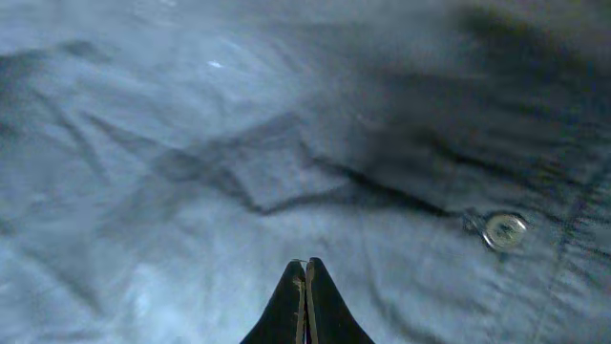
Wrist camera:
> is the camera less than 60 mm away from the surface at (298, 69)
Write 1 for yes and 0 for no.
0
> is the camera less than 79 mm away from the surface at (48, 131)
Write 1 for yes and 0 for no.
0
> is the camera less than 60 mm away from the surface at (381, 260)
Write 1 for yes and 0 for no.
0
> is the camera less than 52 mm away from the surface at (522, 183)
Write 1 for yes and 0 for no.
0
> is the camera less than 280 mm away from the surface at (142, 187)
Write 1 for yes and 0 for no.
1
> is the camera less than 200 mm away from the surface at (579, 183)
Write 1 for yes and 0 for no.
1
